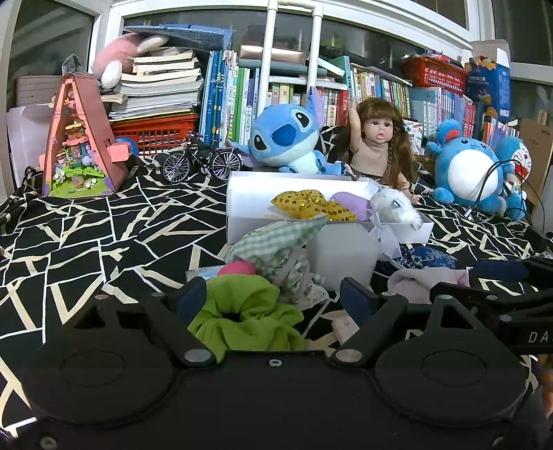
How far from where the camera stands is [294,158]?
0.510 m

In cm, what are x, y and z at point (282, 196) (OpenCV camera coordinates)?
(1.1, -3.2, 37.6)

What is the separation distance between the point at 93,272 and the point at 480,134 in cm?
105.1

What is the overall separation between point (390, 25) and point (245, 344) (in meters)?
0.984

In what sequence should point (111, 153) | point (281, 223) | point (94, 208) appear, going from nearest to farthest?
point (281, 223), point (94, 208), point (111, 153)

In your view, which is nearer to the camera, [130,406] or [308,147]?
[130,406]

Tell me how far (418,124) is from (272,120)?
1.463 feet

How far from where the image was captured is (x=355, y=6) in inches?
23.86

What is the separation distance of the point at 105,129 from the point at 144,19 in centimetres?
50.2

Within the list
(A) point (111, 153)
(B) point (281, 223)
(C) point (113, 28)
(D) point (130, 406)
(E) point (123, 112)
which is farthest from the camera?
(C) point (113, 28)

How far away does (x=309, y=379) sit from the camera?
0.051m

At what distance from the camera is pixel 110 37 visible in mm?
559

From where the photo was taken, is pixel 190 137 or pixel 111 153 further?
pixel 190 137

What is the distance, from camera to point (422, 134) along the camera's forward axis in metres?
0.637

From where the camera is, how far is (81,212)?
335mm

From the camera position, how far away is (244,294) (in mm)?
164

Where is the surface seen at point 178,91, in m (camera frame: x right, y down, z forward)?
(-0.206, -0.270, 0.478)

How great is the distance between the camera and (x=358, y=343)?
6.4cm

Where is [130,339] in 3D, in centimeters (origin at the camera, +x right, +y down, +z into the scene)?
(-4.1, 3.5, 6.0)

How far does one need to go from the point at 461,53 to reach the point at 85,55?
4.452ft

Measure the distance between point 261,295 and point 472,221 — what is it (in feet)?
1.786

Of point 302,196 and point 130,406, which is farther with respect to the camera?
point 302,196

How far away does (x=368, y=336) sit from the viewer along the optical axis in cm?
6.7
